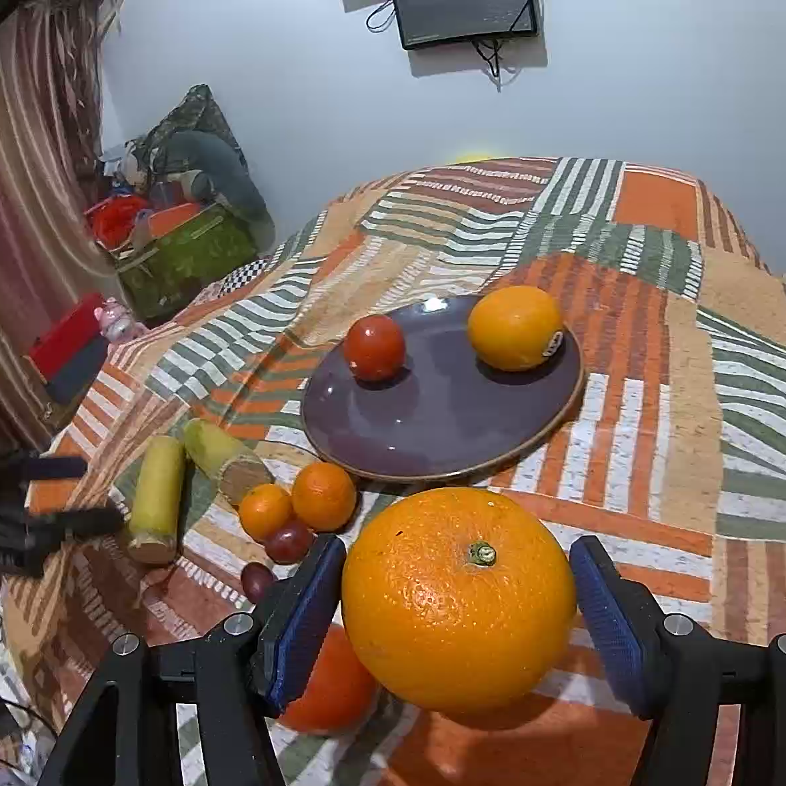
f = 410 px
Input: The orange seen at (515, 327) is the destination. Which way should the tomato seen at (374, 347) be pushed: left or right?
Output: right
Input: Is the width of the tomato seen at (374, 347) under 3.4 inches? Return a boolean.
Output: true
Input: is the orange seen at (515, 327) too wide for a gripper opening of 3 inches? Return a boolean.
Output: false
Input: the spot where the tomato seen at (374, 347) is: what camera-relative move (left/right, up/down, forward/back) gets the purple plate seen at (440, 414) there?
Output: 1.8 inches to the left, 1.8 inches up, 0.5 inches forward
